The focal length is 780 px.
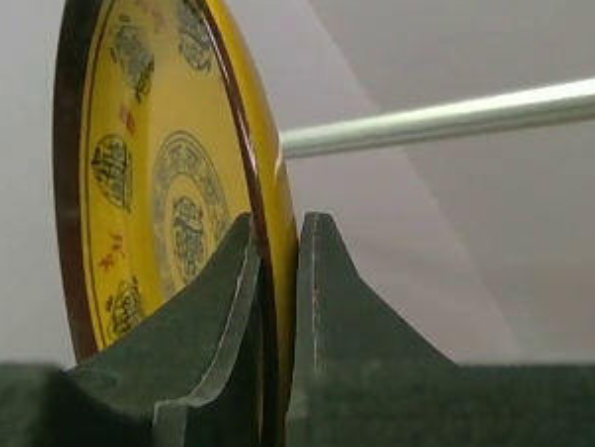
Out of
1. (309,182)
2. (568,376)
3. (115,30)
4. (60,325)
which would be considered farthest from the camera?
(309,182)

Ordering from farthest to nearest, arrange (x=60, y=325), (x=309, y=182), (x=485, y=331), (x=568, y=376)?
1. (x=485, y=331)
2. (x=309, y=182)
3. (x=60, y=325)
4. (x=568, y=376)

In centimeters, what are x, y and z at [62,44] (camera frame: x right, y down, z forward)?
(-6.9, -5.2, 22.3)

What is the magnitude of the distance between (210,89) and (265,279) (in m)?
0.069

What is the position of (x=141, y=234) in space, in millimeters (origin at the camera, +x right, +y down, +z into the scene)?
(-44, 3, 221)

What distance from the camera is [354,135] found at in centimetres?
44.5

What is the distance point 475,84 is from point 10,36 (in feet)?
1.414

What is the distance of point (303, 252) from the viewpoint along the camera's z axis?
0.400ft

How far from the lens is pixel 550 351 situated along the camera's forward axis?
983 millimetres

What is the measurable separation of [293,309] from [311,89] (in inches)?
29.82

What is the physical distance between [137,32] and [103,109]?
0.107 feet

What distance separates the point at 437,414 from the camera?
0.110 feet

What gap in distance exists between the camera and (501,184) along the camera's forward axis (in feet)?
2.708

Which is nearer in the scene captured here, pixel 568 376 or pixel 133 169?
pixel 568 376

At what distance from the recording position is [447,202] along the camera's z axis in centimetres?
92.3

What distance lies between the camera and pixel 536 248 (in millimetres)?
855

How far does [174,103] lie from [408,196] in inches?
29.42

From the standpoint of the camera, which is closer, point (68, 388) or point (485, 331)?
point (68, 388)

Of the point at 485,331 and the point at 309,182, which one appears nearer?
the point at 309,182

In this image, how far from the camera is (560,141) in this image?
0.712 m

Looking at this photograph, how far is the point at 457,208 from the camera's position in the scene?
3.006 ft

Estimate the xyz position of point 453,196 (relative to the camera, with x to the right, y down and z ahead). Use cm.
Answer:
(18.3, -3.2, 90.7)

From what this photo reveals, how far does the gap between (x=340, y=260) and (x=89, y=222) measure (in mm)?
137
